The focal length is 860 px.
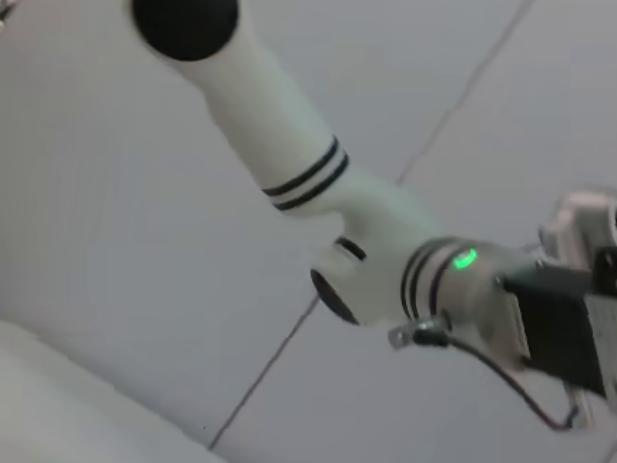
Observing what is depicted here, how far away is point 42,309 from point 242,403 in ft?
0.703

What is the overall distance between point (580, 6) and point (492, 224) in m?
0.230

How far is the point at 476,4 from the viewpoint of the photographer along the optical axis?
0.843 metres

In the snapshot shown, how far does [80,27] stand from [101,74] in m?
0.045

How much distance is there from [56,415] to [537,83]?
54.5 cm

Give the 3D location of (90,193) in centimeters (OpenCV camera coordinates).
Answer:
(-20.4, -3.6, 81.0)

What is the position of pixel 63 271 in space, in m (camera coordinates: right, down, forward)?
(-0.230, 0.037, 0.814)

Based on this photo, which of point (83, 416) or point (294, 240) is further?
point (294, 240)

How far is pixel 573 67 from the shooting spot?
0.861m

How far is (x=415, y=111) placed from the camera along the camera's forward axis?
2.780ft

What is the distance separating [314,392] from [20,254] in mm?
314

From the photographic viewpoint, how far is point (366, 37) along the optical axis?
0.833m

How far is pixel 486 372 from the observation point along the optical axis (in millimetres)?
893

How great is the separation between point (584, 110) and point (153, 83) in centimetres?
42.6

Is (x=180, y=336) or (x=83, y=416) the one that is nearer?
(x=83, y=416)

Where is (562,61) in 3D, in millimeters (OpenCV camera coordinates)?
(251, -168, 859)

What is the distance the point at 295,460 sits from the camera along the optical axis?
87.5 cm

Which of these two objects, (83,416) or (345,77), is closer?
(83,416)

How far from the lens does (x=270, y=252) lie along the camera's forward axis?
84.5 centimetres

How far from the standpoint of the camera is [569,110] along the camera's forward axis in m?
0.866

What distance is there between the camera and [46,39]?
0.786m
